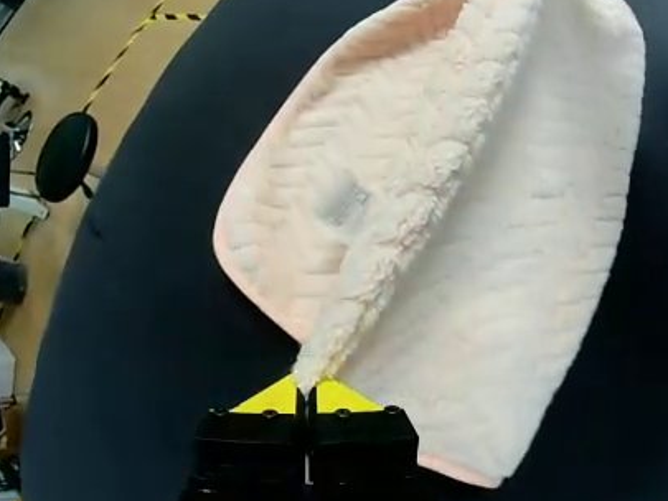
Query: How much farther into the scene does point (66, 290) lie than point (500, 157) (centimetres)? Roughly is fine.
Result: 7 cm
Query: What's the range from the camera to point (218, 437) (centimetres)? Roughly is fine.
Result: 7 cm
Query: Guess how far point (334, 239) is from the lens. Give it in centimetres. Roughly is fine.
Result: 20 cm
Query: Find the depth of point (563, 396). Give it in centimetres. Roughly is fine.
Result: 17 cm
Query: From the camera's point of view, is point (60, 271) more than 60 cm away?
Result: yes
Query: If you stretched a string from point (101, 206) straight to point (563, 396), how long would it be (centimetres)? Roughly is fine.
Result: 38 cm
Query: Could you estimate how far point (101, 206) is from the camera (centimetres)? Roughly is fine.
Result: 25 cm
